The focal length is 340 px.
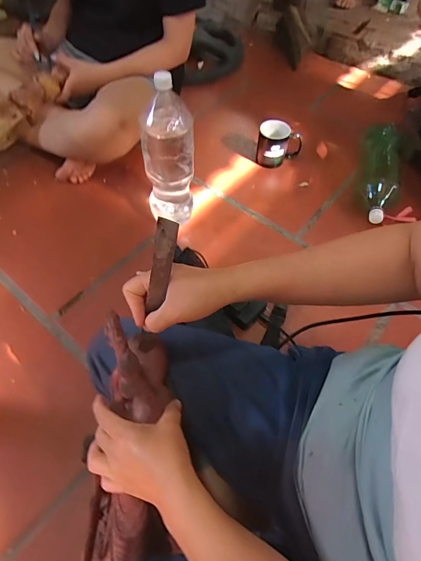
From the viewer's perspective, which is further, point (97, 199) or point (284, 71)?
point (284, 71)

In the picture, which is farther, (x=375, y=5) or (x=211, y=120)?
(x=375, y=5)

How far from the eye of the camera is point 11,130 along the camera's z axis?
0.860 m

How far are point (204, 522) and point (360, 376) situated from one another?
209 millimetres

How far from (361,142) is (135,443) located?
0.876 metres

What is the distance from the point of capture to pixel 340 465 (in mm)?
315

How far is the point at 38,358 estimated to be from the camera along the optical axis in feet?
2.153

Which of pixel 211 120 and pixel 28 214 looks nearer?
pixel 28 214

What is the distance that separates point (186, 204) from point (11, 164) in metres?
0.507

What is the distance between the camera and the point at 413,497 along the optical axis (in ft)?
0.659

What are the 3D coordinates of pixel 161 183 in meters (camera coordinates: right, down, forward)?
(-0.101, -0.199, 0.704)

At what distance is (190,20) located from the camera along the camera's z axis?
90.8 cm

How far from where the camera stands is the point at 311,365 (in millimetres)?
449

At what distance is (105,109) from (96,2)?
1.394ft

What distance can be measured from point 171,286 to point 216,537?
0.220 metres

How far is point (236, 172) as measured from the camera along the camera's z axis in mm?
940

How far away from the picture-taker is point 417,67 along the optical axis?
1.150 m

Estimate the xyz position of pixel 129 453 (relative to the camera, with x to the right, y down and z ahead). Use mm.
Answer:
(-82, 175, 346)

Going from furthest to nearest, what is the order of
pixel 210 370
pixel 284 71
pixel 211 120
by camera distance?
1. pixel 284 71
2. pixel 211 120
3. pixel 210 370

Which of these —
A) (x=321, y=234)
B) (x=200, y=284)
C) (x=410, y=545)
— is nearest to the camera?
(x=410, y=545)

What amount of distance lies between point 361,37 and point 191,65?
608mm

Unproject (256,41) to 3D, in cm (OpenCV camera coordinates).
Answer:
(17.7, -91.4, 130.6)

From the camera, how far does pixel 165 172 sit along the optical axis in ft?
2.261
